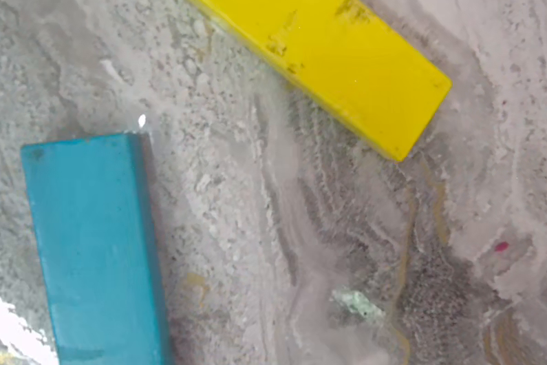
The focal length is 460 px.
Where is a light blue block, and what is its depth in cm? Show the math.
Pixel: (89, 173)
Endpoints: (50, 308), (162, 291)
Apparent span = sqrt((162 - 50)^2 + (308 - 291)^2) = 113 px
Physical span: about 3.1 cm
Depth = focal length * physical span / apparent span = 460 * 3.1 / 113 = 12.6 cm
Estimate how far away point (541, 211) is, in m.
0.167
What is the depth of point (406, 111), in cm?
14.1
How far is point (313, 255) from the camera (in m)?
0.155
